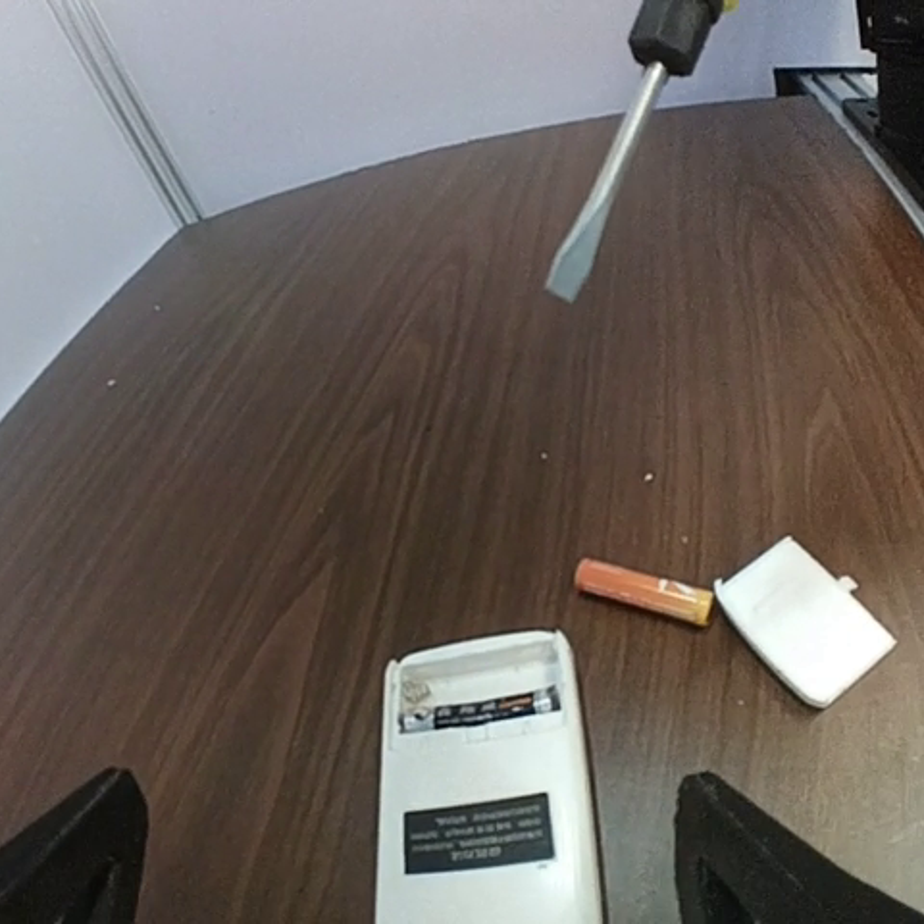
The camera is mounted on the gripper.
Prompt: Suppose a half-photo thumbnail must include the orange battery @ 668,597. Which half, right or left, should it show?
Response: Right

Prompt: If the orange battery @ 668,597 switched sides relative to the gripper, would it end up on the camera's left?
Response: Yes

